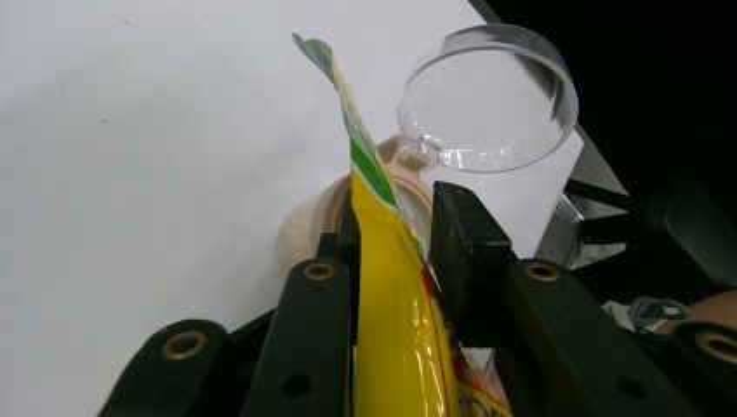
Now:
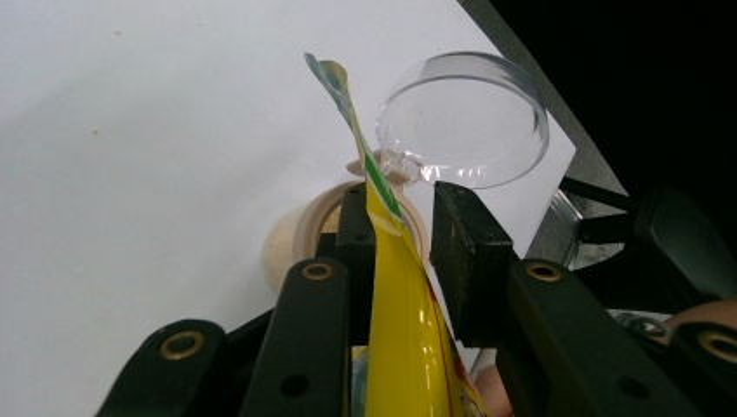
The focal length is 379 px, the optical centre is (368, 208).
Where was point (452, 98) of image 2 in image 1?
[476, 75]
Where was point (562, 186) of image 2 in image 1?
[567, 184]
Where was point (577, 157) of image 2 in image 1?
[577, 158]
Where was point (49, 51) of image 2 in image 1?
[57, 38]
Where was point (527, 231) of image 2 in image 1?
[537, 226]
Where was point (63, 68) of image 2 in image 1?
[71, 56]
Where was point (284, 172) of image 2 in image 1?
[295, 163]
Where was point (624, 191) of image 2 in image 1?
[625, 192]
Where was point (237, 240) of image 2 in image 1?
[248, 232]
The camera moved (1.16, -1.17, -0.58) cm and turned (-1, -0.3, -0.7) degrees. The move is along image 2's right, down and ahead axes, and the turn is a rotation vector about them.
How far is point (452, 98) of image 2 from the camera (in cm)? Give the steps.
In image 1: (476, 75)
Lens distortion: small
Without the rotation = (476, 75) rotated by (1, 0.3, 0.7) degrees = (481, 69)
Shift in x = 481 - 452 = 29 px
Pixels from centre = 481 - 368 = 113 px
Depth = (focal length * move right - pixels from centre * move ahead) / shift = (379 * 1.16 - 113 * (-0.58)) / 29 = (439.64 - (-65.54)) / 29 = 505.18 / 29 = 17.4 cm
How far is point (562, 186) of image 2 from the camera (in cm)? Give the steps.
In image 1: (567, 184)
Lens distortion: small
Without the rotation = (567, 184) rotated by (1, 0.3, 0.7) degrees = (570, 180)
Shift in x = 570 - 562 = 8 px, too small to triangulate
Estimated depth: about 144.0 cm
